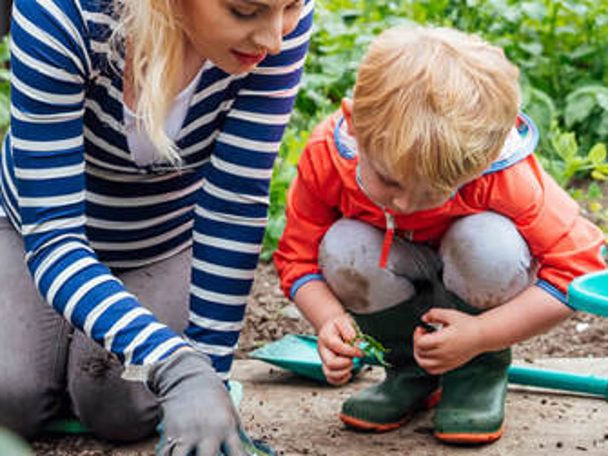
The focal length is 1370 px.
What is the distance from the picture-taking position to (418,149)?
1972 millimetres

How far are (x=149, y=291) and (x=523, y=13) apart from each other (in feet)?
7.32

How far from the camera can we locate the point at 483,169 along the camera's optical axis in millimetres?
2125

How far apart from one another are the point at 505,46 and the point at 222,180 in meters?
2.31

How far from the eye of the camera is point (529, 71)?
4451 mm

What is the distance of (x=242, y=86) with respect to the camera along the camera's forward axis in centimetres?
221

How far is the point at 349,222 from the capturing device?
2.28 m

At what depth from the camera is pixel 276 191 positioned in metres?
3.41

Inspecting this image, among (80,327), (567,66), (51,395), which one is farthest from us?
(567,66)

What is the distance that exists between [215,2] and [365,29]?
259cm

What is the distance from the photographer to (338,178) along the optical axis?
231 centimetres

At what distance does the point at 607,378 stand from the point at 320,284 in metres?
0.53

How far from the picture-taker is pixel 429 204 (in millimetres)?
2129

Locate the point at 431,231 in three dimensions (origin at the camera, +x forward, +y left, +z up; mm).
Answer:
(2294, -208, -5)

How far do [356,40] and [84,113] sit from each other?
7.27 ft

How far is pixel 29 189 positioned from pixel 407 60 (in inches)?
23.7

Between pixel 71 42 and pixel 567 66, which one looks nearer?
pixel 71 42

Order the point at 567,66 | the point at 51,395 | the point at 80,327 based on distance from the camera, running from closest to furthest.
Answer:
the point at 80,327 < the point at 51,395 < the point at 567,66

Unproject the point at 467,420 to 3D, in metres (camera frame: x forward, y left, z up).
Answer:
(2.21, -0.25, -0.30)

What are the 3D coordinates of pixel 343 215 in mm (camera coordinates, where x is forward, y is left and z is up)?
(2346, -67, 22)

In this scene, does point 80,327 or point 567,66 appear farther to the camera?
point 567,66

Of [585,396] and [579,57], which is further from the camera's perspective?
[579,57]

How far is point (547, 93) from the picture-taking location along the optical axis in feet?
14.7
